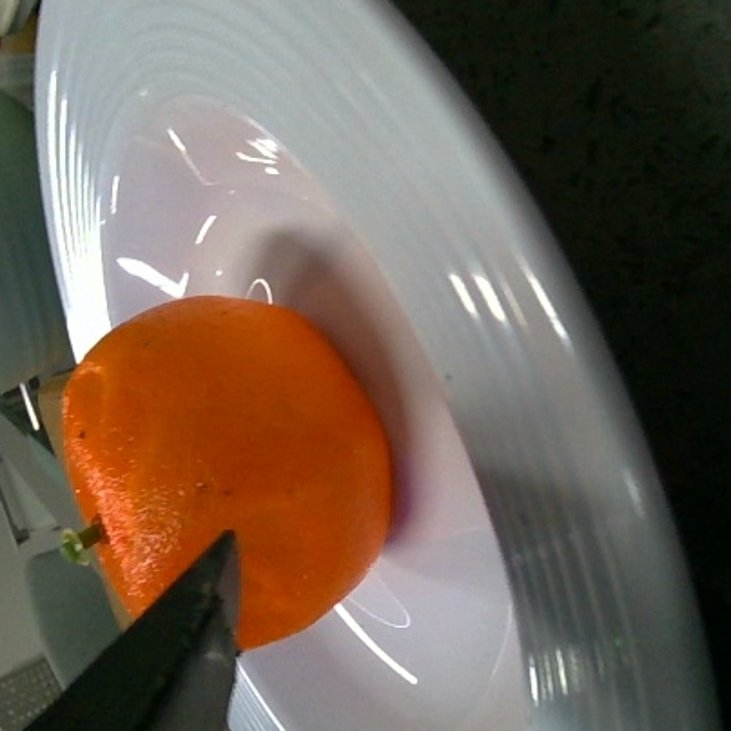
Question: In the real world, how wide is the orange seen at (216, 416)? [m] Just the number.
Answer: 0.055

